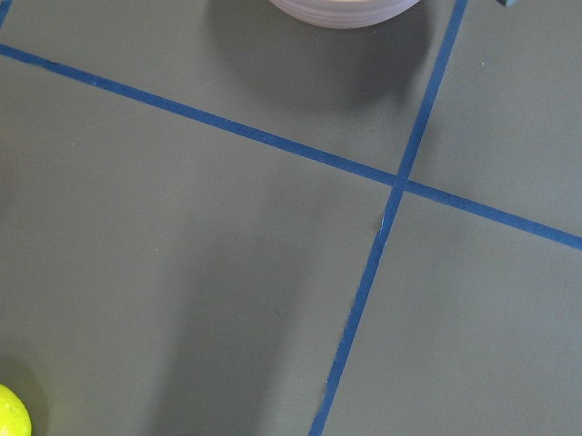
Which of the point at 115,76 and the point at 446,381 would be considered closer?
the point at 446,381

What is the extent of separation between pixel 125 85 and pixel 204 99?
7.4 cm

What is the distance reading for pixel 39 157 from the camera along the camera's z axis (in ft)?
1.25

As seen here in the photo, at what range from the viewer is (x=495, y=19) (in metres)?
0.38

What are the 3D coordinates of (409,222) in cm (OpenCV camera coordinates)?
(10.1, 0.5, 36.2)

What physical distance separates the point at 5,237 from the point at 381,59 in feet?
1.22

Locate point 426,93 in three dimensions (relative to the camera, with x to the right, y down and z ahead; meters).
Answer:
(0.120, -0.110, 0.373)

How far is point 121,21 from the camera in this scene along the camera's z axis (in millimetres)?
391

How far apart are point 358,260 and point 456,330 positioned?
9.9cm

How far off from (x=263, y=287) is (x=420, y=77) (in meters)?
0.23

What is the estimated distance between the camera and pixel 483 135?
1.206 ft

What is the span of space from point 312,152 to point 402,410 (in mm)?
230

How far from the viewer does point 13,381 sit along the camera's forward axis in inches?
14.14

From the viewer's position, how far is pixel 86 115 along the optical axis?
0.38 m

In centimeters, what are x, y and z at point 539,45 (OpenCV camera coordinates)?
(22.2, -15.3, 37.5)

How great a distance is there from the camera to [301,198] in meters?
0.37

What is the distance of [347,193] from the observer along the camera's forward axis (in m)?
0.37

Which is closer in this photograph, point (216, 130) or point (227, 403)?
point (227, 403)

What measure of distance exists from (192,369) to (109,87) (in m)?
0.26

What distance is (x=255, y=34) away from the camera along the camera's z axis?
1.262 ft
